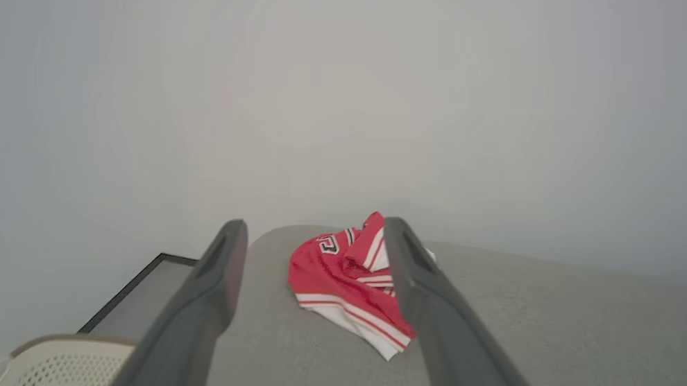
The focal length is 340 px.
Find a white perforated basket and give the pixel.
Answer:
(44, 381)

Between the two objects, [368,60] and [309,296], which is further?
[368,60]

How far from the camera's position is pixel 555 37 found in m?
0.54

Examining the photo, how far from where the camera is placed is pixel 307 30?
1.901ft

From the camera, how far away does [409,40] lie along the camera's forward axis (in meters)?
0.57

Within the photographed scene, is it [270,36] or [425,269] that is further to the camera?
[270,36]

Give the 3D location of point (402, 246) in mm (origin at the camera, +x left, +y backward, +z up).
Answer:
(-15, -90, -14)

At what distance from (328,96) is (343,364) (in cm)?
45.0

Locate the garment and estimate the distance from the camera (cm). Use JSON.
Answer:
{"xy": [350, 281], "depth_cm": 40.6}

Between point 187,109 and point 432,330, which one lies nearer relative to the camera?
point 432,330

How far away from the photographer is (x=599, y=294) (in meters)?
0.47

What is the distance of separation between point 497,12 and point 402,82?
17.9 cm

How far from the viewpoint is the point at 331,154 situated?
0.69m

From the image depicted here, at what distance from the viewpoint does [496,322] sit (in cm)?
42.5

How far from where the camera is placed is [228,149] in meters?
0.71

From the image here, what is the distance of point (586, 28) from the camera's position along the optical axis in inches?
20.76

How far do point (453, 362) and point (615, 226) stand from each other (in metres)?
0.81

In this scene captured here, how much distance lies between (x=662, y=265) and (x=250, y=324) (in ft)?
2.67

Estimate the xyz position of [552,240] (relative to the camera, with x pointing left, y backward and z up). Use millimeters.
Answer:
(-423, -720, -95)
